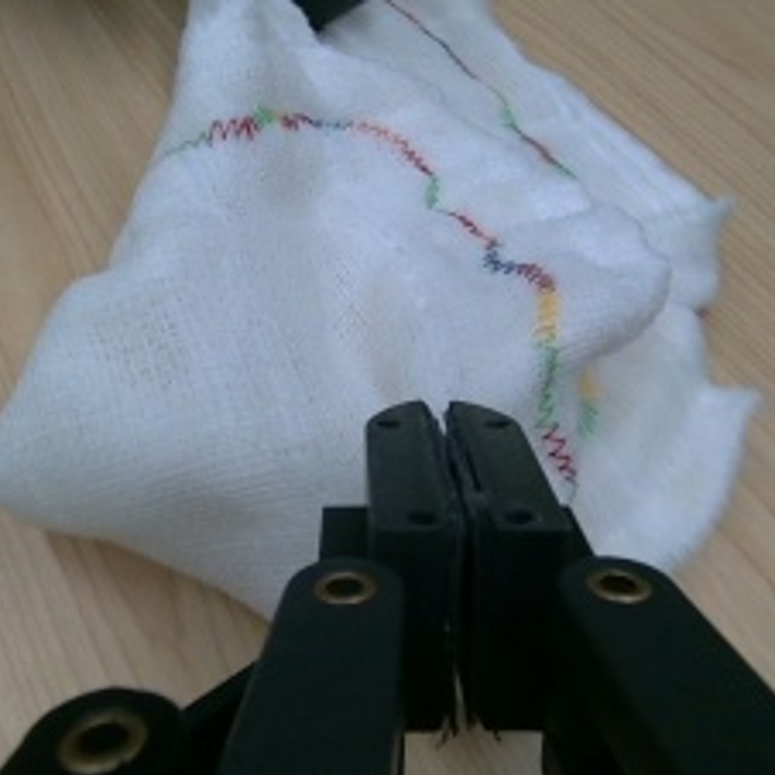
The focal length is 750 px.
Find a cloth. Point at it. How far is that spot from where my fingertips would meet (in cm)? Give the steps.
Where the fingertips would meet: at (434, 454), depth ≈ 11.2 cm
Cloth: at (409, 234), depth ≈ 14.7 cm
Forward = object depth - fingertip depth = 14.7 - 11.2 = 3.5 cm
Right of the fingertips ≈ -0.2 cm
Down from the fingertips ≈ -4.1 cm
Total distance = sqrt(forward^2 + right^2 + down^2) = sqrt(3.5^2 + (-0.2)^2 + (-4.1)^2) = 5.4 cm
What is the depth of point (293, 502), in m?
0.100
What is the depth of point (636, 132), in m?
0.220
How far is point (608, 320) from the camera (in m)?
0.133
